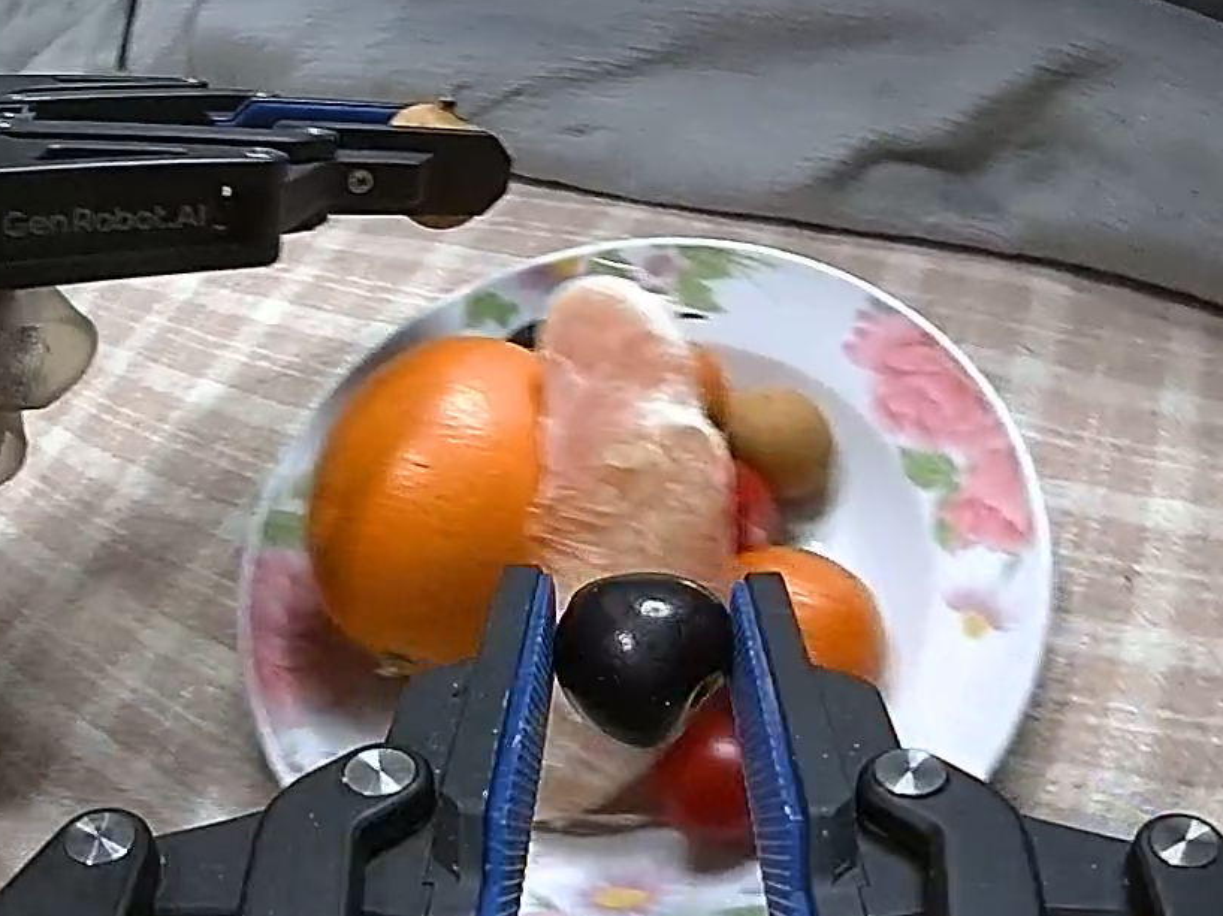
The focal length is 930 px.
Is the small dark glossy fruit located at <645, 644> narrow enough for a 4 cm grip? Yep.
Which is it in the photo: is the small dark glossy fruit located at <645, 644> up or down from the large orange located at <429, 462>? down
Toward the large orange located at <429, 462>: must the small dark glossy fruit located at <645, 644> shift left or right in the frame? left
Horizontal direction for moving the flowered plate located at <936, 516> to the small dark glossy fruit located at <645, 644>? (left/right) left
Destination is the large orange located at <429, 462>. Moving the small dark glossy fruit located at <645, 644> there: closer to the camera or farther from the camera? farther
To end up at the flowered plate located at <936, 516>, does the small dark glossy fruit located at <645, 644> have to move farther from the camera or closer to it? farther
